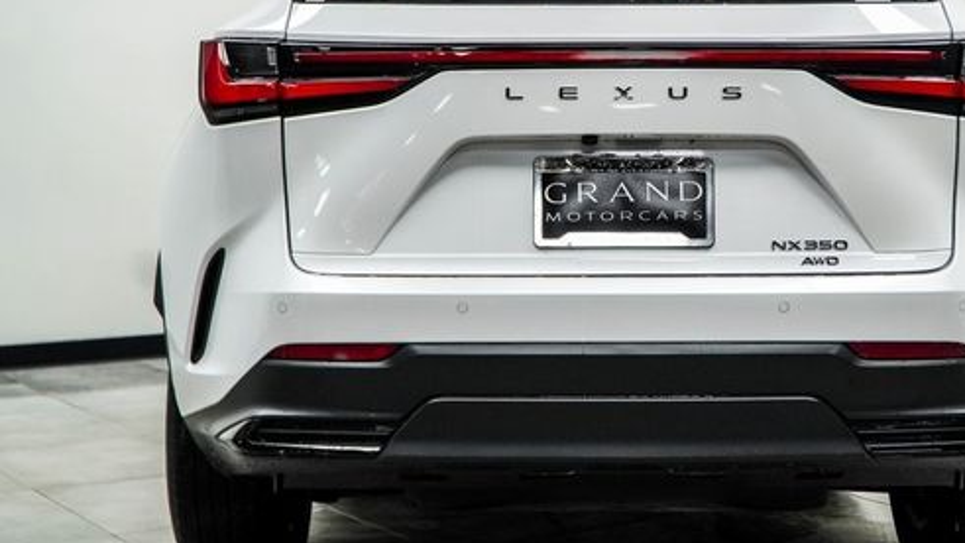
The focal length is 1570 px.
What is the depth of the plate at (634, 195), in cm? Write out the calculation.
Edges: (533, 200), (714, 199)
Actual span ≈ 31.3 cm
Span in pixels = √((714 - 533)² + (200 - 199)²) = 181 px
Distance from the camera = focal length × actual span / span in pixels = 1570 × 31.3 / 181 = 271.5 cm
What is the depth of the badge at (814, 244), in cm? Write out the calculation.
Edges: (770, 245), (849, 245)
Actual span ≈ 13.5 cm
Span in pixels = 849 - 770 = 79 px
Distance from the camera = focal length × actual span / span in pixels = 1570 × 13.5 / 79 = 268.3 cm
